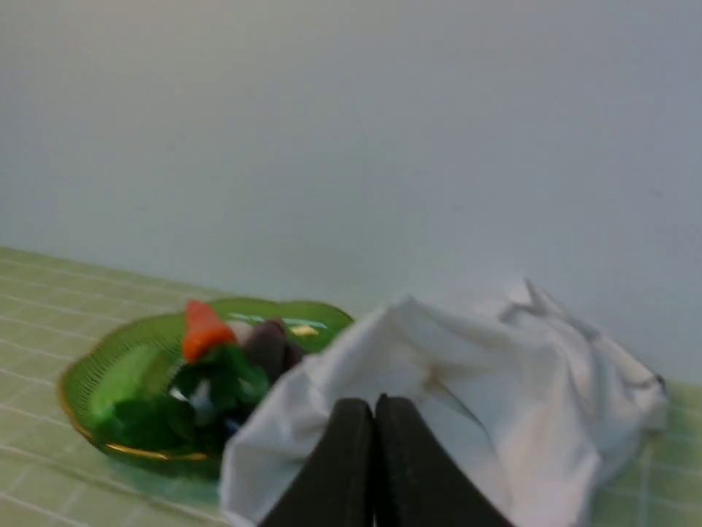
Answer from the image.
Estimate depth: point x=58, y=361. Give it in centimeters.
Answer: 54.6 cm
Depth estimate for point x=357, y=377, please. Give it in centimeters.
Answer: 38.5 cm
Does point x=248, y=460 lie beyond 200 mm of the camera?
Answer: yes
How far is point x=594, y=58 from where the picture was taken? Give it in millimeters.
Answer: 483 mm
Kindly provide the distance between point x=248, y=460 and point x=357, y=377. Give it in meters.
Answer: 0.081 m
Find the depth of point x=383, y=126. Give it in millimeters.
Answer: 563 mm
